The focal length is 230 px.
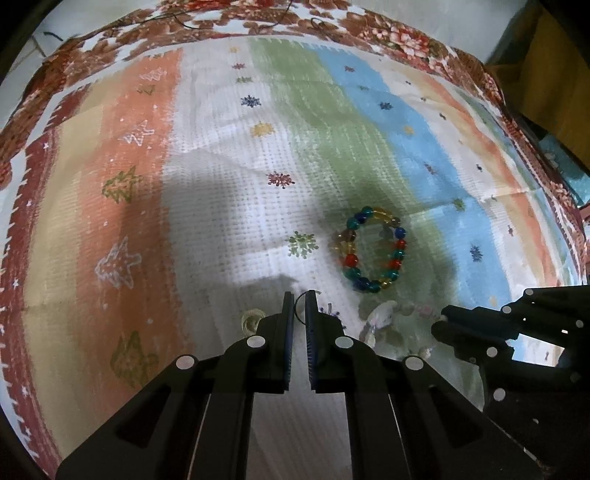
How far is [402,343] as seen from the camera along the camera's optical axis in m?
0.143

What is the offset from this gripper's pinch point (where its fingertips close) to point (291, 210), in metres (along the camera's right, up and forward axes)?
(-0.005, 0.060, 0.036)

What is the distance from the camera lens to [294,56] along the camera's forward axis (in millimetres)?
280

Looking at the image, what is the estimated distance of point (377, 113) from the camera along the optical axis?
0.252m

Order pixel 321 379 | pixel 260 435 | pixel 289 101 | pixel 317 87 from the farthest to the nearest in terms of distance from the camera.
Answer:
pixel 317 87 → pixel 289 101 → pixel 260 435 → pixel 321 379

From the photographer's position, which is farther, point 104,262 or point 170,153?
point 170,153

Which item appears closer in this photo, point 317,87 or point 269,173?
point 269,173

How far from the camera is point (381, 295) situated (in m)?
0.155

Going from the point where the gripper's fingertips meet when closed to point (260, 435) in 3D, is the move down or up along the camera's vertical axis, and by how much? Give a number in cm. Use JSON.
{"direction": "down", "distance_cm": 8.2}

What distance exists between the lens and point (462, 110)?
1.259 ft

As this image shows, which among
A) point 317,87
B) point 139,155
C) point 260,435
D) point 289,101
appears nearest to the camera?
point 260,435

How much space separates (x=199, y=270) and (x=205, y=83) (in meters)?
0.234

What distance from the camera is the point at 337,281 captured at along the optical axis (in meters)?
0.152

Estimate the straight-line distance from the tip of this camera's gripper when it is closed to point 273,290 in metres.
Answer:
0.020

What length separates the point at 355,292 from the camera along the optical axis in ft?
0.497

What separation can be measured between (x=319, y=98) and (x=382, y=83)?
176 millimetres

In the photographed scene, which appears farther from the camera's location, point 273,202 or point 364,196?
point 364,196

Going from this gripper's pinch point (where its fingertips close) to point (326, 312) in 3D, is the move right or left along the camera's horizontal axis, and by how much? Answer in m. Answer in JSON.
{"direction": "right", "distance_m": 0.019}

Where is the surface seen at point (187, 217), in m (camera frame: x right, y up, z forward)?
(-0.078, 0.019, 0.145)

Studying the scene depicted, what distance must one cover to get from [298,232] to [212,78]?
0.783 ft

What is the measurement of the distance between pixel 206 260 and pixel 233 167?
7.9 centimetres

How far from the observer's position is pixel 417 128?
0.856 feet

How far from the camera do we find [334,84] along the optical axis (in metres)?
0.262

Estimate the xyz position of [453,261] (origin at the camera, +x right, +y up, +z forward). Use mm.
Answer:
(151, -18, 183)

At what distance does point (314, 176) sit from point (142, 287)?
15.6 cm

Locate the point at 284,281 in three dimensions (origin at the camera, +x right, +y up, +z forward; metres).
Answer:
(-0.009, -0.024, 0.145)
